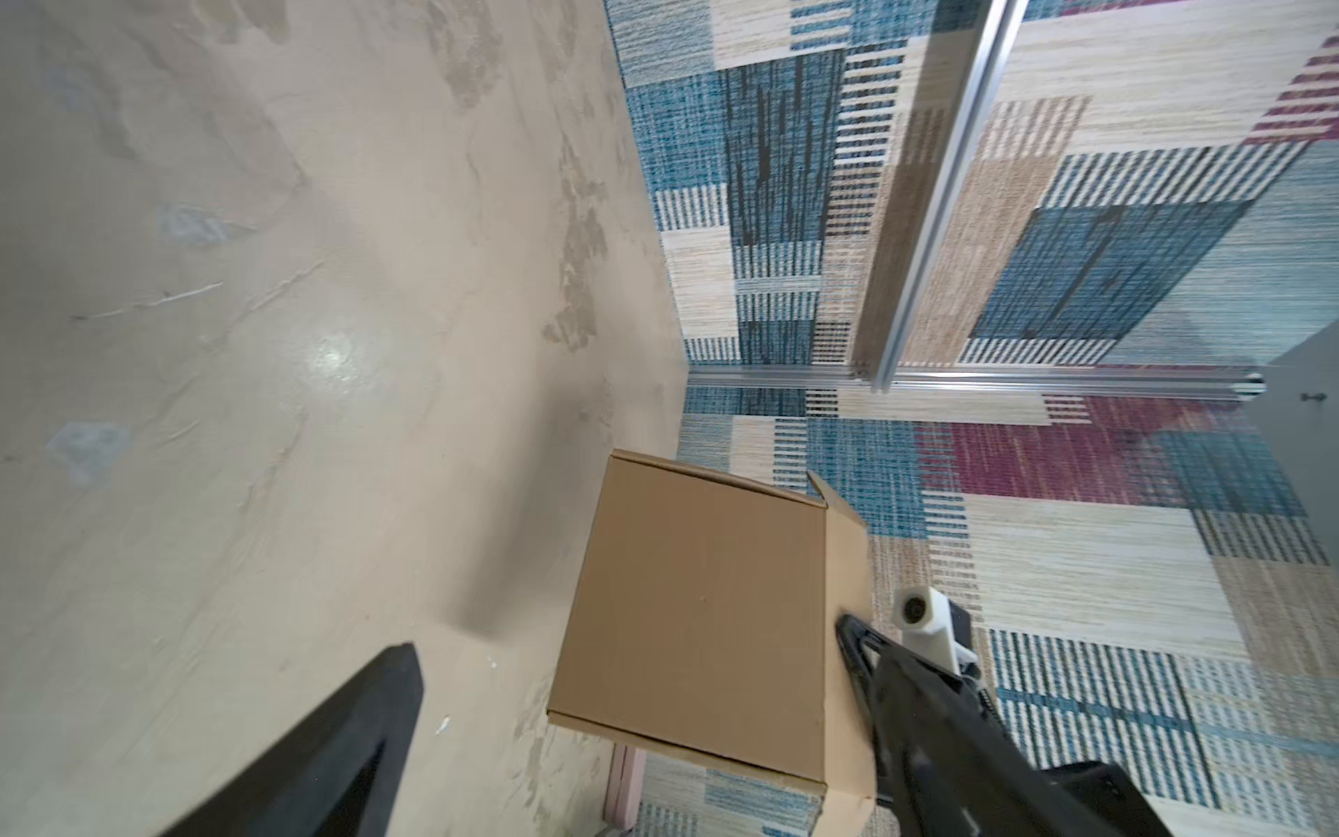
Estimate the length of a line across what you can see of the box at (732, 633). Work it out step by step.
Actual span ≈ 16.0 cm
Opposite edges: (576, 594), (842, 661)
Span in the image = √((842 − 576)² + (661 − 594)²) = 274 px
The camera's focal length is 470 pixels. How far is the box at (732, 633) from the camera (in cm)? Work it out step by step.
Distance = focal length × actual span ÷ span in the image = 470 × 16.0 ÷ 274 = 27.4 cm
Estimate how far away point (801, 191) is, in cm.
65.5
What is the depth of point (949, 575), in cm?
74.1
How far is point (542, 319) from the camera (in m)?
0.380
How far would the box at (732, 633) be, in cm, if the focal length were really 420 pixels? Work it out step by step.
Distance = focal length × actual span ÷ span in the image = 420 × 16.0 ÷ 274 = 24.5 cm
